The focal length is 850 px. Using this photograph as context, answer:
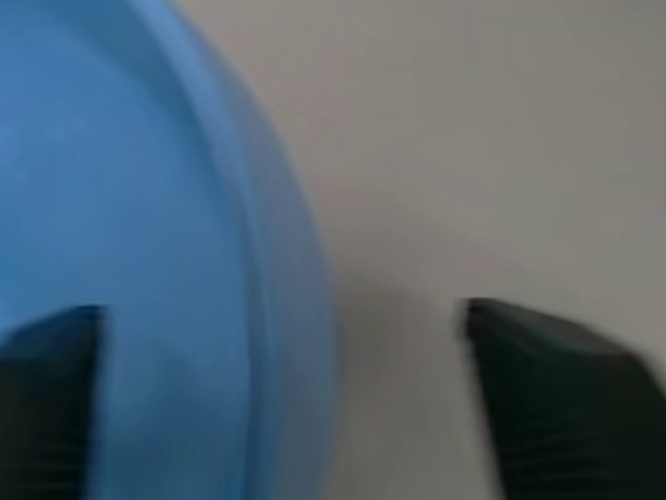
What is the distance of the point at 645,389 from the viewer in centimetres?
8.0

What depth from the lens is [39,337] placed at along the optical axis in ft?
0.27

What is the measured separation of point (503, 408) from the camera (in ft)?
0.31

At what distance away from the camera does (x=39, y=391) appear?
7.4 centimetres

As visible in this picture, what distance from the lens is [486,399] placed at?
0.321ft

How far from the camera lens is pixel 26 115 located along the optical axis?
154 mm

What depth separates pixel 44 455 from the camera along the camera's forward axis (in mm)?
70

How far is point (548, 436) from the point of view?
0.08 metres
